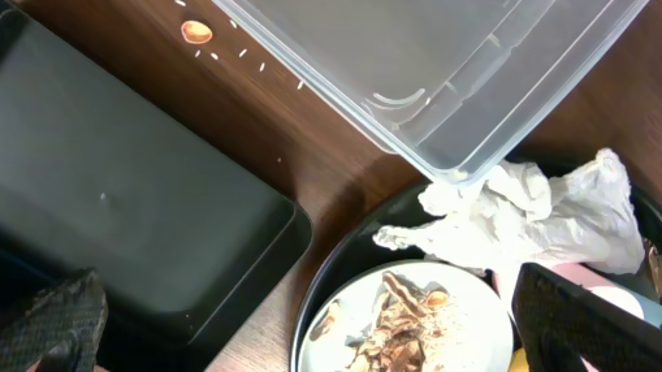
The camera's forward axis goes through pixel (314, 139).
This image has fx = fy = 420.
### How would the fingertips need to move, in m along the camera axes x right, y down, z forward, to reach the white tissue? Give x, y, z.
[0.158, 0.026, 0.222]

